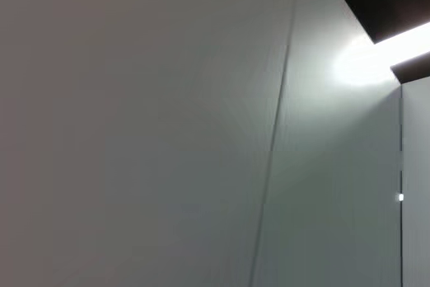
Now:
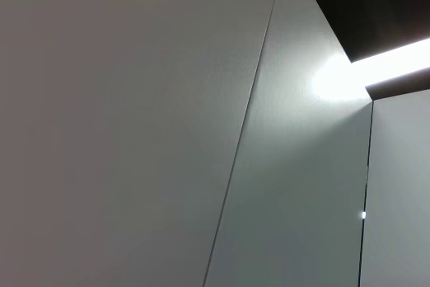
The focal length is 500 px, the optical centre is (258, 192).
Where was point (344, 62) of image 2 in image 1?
[367, 44]
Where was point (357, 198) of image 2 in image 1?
[390, 183]
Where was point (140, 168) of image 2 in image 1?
[179, 174]
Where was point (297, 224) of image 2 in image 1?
[335, 216]
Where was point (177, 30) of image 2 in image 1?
[203, 32]
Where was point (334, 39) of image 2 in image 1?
[355, 23]
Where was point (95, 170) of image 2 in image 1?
[136, 180]
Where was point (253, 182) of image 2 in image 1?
[288, 178]
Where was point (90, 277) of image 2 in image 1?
[140, 286]
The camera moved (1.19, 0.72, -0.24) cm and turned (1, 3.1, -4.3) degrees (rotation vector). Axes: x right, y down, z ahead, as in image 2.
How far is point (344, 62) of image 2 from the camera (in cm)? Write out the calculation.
Same point in image 1: (367, 44)
Lens distortion: small
Without the rotation = (367, 44) rotated by (-1, -3.1, 4.3) degrees = (349, 62)
Parallax in x = 349 - 344 = 5 px, too small to triangulate
Depth by eye ≈ 99.5 cm
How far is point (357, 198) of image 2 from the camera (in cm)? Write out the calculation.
Same point in image 1: (390, 183)
Lens distortion: small
Without the rotation = (390, 183) rotated by (-1, -3.1, 4.3) degrees = (361, 201)
Parallax in x = 361 - 357 = 4 px, too small to triangulate
Depth by eye ≈ 96.8 cm
